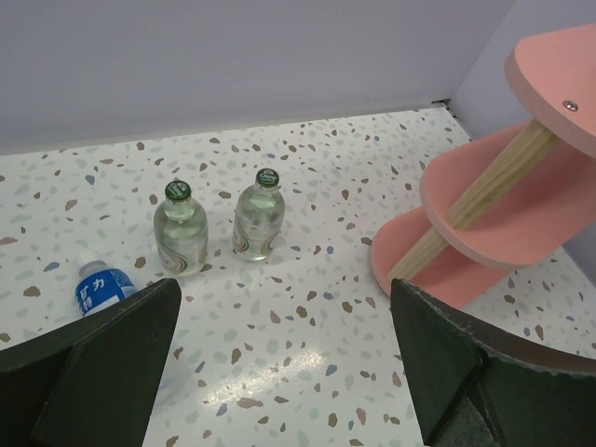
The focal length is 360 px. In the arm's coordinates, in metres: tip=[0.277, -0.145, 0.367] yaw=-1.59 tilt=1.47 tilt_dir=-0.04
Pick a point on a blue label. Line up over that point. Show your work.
Blue label: at (110, 284)
Going straight down, the gripper lands at: (232, 417)
Error right in the image ≈ -0.160 m
Error up in the image ≈ 0.126 m
Image right, in the arm's axes = (cos(yaw), sin(yaw)) = (cos(-1.59), sin(-1.59)) = (-0.019, -1.000)
Image up, in the arm's axes = (-sin(yaw), cos(yaw)) = (1.000, -0.019)
Move = error right · image right + error up · image up = -0.160 · (-0.019, -1.000) + 0.126 · (1.000, -0.019) = (0.129, 0.158) m
Goal = tip + move = (0.277, -0.145) + (0.129, 0.158) = (0.406, 0.013) m
Distance to move = √(0.129² + 0.158²) = 0.204 m
Lined up before moving (within 0.02 m)? 0.204 ≥ 0.02, so no
